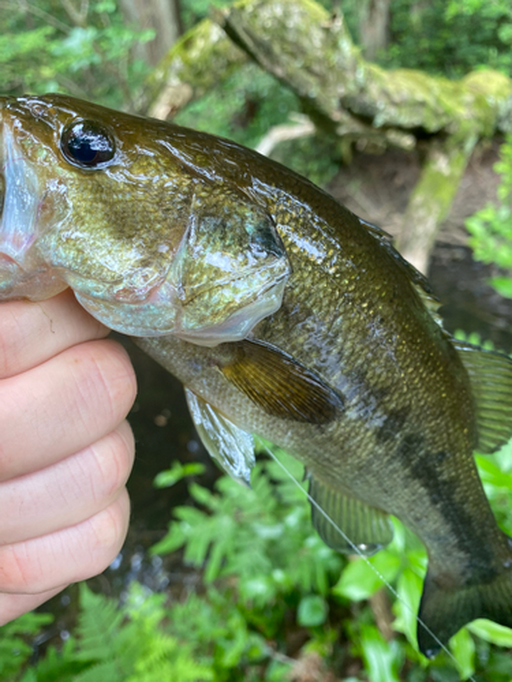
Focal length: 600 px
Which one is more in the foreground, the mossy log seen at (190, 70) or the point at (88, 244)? point at (88, 244)
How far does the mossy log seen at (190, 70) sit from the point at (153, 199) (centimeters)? 162.1
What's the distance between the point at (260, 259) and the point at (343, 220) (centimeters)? 11.5
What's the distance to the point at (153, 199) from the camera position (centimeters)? 65.6
